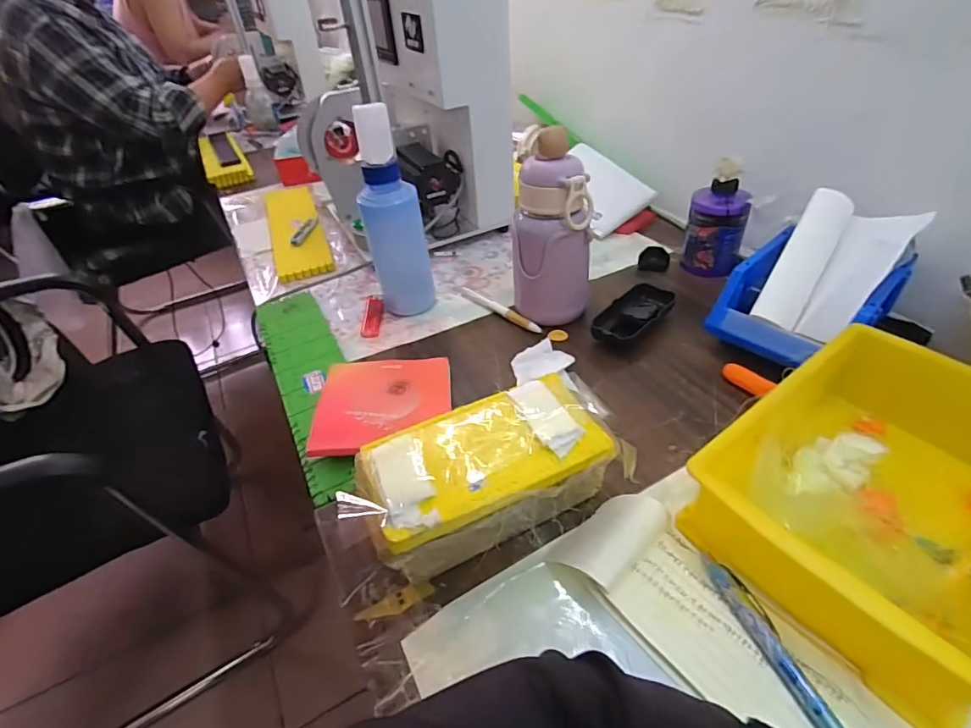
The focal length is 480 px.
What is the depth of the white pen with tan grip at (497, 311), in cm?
59.6
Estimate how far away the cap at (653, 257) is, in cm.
65.3
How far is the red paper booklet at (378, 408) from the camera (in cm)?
46.3
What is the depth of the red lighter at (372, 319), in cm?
60.3
